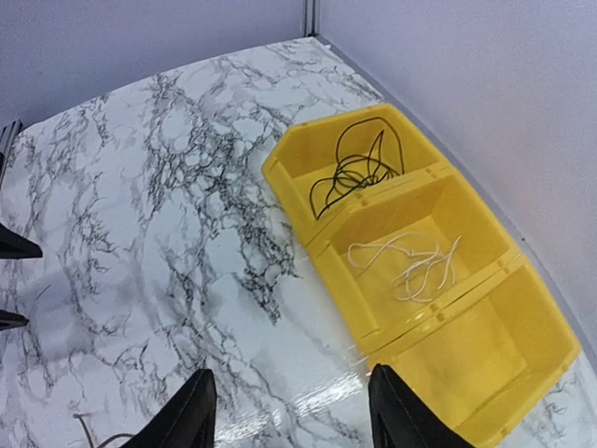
Taken left-right from the claw, the yellow tray located at (442, 207) is located 17.5 cm to the right.
Ignoring sideways offset, the yellow tray located at (442, 207) is ahead of the fingertips along the approach axis by 25.3 cm.
Relative to the gripper, the yellow bin located at (481, 361) is on the right.
